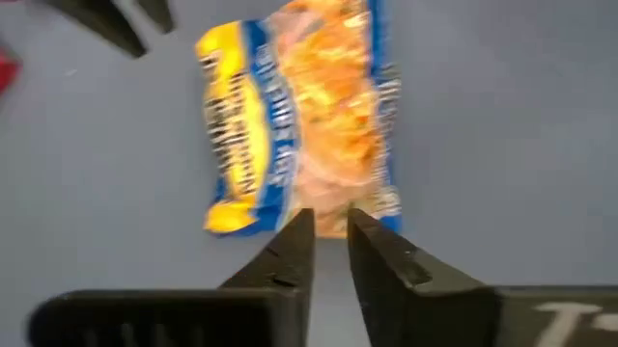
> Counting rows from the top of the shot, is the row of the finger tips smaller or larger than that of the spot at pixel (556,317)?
Smaller.
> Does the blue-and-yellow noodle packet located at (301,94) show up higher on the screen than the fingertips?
Yes.
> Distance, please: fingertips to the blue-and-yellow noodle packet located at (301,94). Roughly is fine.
3 inches.
